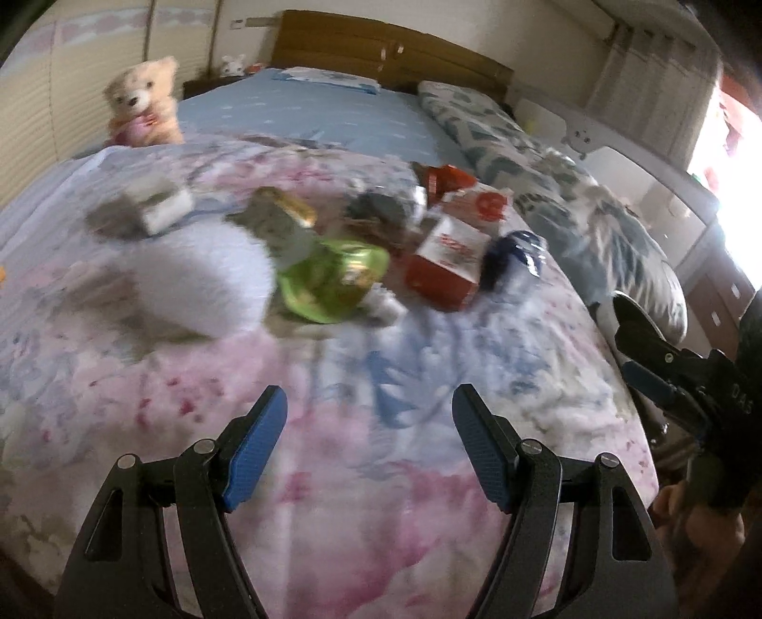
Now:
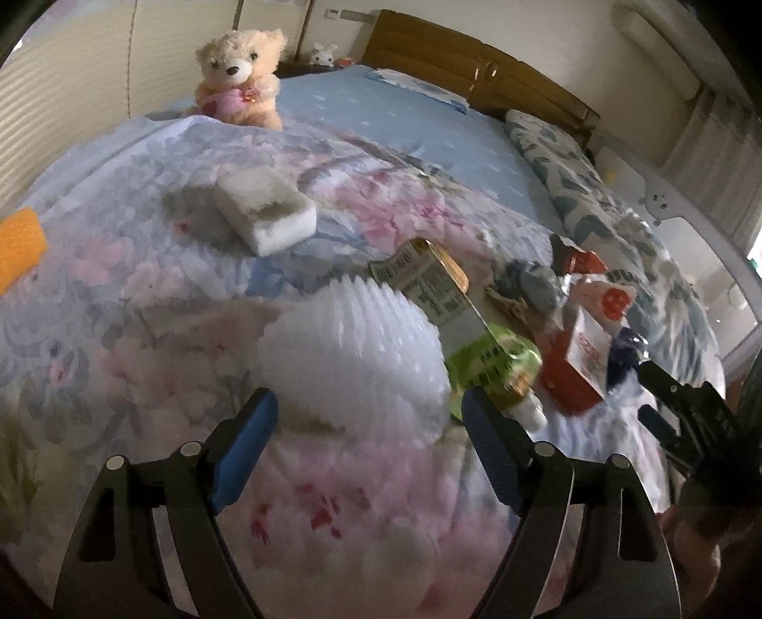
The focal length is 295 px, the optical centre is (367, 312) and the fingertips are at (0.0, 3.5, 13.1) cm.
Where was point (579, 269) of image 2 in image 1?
[452, 188]
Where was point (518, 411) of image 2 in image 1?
[366, 303]
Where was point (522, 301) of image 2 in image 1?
[374, 218]
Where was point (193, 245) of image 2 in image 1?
[107, 241]
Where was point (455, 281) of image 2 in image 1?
[290, 210]
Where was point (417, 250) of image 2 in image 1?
[259, 195]
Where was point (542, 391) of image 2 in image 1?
[410, 292]
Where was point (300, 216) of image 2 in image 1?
[176, 198]
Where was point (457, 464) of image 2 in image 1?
[305, 355]
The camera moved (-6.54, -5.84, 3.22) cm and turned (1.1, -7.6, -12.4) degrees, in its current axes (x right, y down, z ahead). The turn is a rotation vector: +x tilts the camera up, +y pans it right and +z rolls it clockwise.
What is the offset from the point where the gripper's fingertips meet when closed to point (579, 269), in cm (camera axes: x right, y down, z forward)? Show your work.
Same point in image 1: (452, 188)
Lens distortion: too large to triangulate
Estimated depth ≈ 22.7 cm
Right of the camera ≈ 20.5 cm
Down from the camera ≈ -4.1 cm
Offset = (right, down, depth) - fingertips = (20.5, -4.1, 22.7) - (0.0, 3.5, 13.1) = (20.5, -7.6, 9.6) cm
Between the fingers? no
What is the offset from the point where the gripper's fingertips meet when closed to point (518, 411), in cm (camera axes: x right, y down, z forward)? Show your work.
Same point in image 1: (366, 303)
Lens distortion: too large to triangulate
Estimated depth ≈ 15.3 cm
Right of the camera ≈ 9.1 cm
Down from the camera ≈ 5.9 cm
Offset = (right, down, depth) - fingertips = (9.1, 5.9, 15.3) - (0.0, 3.5, 13.1) = (9.1, 2.4, 2.2) cm
Between the fingers? no
